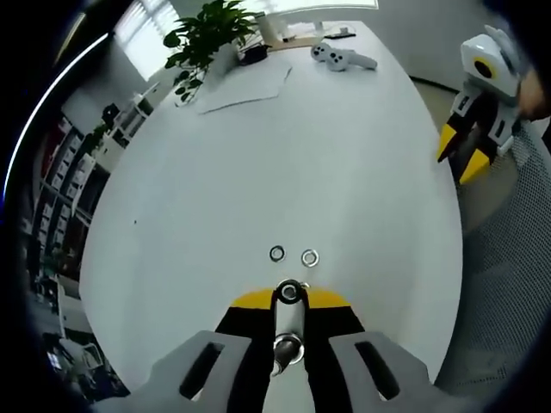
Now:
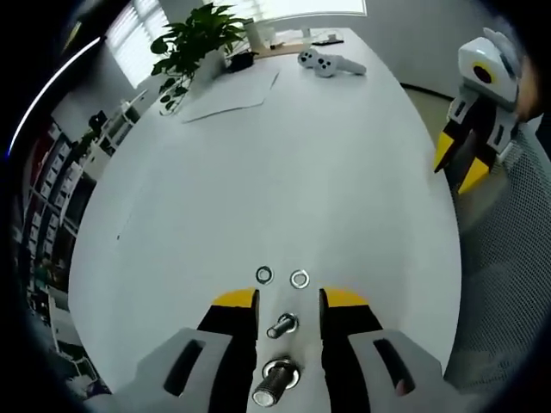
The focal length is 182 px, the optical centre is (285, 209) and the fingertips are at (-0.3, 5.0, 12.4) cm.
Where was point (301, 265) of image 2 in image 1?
[311, 246]
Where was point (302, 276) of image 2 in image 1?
[312, 255]
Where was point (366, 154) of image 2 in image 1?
[375, 145]
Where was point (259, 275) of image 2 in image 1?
[272, 254]
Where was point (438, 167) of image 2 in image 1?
[441, 156]
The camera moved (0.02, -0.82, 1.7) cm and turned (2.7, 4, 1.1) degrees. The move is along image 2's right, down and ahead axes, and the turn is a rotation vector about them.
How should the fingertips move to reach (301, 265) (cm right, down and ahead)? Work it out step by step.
Match in image 1: (311, 246)
Lens distortion: too large to triangulate
Depth ~ 18.0 cm
Right of the camera ~ 1.6 cm
Down from the camera ~ 5.8 cm
From the fingertips = (right, down, depth) - fingertips = (1.6, 5.8, 18.0) - (-0.3, 5.0, 12.4) = (1.9, 0.8, 5.6) cm
Would the fingertips close on that exact spot? no
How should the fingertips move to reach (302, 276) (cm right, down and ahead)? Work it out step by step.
Match in image 1: (312, 255)
Lens distortion: too large to triangulate
Depth ~ 17.5 cm
Right of the camera ~ 1.7 cm
Down from the camera ~ 6.8 cm
From the fingertips = (right, down, depth) - fingertips = (1.7, 6.8, 17.5) - (-0.3, 5.0, 12.4) = (2.0, 1.8, 5.1) cm
Would the fingertips close on that exact spot? no
